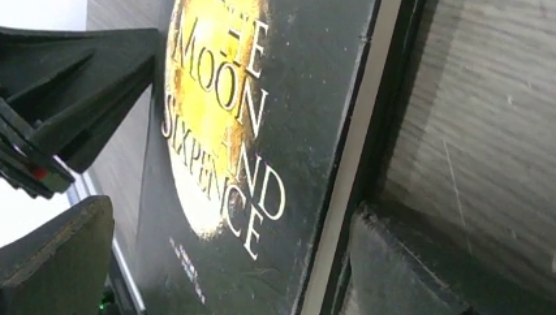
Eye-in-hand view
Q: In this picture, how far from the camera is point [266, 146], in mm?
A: Looks like 168 millimetres.
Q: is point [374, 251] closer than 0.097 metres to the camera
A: no
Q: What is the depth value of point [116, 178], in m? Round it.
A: Somewhere near 0.41 metres.
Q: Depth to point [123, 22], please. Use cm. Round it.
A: 38 centimetres or so.
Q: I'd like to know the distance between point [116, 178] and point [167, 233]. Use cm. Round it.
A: ~17 centimetres
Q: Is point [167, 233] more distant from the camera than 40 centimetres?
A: no
